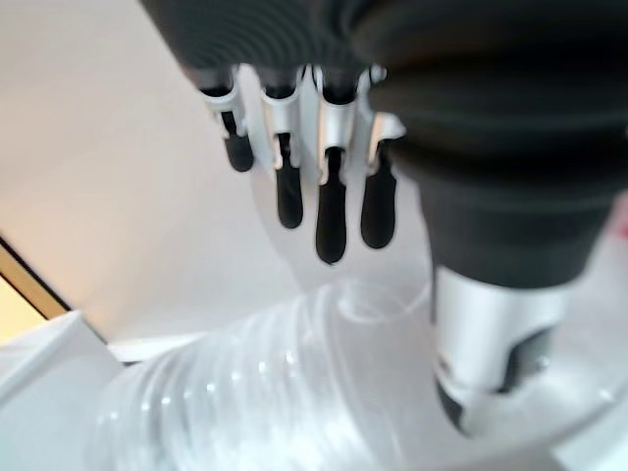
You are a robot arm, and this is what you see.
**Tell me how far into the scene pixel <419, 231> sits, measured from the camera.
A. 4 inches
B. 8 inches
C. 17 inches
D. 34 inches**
B

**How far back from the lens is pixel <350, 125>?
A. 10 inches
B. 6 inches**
B

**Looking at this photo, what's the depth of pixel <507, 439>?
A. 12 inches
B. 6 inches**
B

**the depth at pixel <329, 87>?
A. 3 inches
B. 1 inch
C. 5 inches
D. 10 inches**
C

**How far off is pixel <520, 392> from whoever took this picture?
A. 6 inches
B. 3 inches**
B

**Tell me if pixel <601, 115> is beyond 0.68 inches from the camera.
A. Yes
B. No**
A

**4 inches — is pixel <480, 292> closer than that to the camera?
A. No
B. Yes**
B

